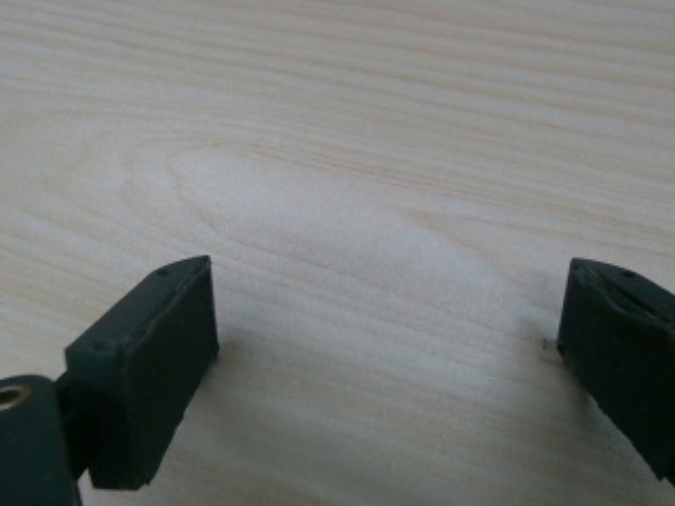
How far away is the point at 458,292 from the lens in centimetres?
11.1

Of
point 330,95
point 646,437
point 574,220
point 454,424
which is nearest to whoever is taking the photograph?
point 646,437

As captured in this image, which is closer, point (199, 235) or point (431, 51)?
point (199, 235)

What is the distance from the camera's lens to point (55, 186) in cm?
12.9

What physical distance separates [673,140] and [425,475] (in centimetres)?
11.9

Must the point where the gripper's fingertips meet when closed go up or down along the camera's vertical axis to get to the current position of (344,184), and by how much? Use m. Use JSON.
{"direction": "up", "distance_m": 0.025}

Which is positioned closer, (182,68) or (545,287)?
(545,287)

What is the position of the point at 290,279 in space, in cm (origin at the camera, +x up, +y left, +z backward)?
(-0.6, 1.2, -11.4)

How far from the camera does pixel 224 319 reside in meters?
0.11

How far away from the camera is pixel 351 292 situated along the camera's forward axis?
0.366ft

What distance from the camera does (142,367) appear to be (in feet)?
0.20

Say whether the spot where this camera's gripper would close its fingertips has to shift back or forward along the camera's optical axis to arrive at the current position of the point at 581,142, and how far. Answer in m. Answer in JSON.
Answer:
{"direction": "forward", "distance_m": 0.019}

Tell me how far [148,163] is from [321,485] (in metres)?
0.10

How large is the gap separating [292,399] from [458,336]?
40 millimetres

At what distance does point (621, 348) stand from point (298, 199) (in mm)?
83

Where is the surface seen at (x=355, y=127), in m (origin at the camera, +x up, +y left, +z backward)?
(0.037, -0.005, -0.136)

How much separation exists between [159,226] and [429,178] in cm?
7.4

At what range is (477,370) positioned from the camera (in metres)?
0.10

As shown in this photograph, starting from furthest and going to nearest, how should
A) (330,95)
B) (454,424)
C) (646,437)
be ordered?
(330,95), (454,424), (646,437)

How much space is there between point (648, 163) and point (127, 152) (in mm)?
149

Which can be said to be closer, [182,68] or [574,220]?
[574,220]

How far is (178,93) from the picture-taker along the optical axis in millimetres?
145

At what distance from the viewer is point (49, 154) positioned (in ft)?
0.44

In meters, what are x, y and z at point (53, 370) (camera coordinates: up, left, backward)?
(-0.026, 0.064, -0.104)

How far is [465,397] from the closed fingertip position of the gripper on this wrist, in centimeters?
3.3

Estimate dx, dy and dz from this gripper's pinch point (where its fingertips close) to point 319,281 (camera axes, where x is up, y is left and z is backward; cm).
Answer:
(-0.1, 1.6, -0.1)

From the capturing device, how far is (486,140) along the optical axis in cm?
13.3
